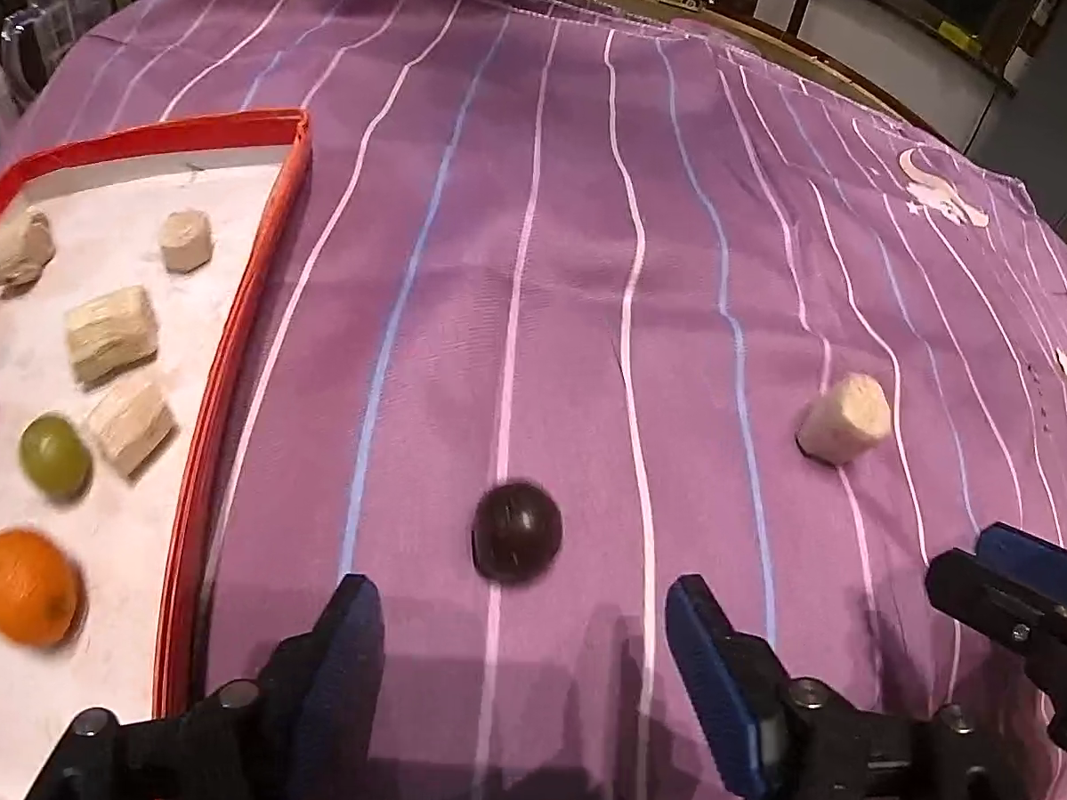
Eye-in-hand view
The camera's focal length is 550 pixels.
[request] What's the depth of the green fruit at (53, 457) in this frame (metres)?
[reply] 0.124 m.
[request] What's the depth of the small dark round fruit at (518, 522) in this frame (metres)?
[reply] 0.138 m.
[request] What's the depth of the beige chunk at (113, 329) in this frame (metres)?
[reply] 0.147 m.
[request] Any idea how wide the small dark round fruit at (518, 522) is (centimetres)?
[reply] I'd put it at 2.4 cm.
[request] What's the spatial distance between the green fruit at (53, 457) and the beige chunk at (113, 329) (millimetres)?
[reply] Just about 50 mm.
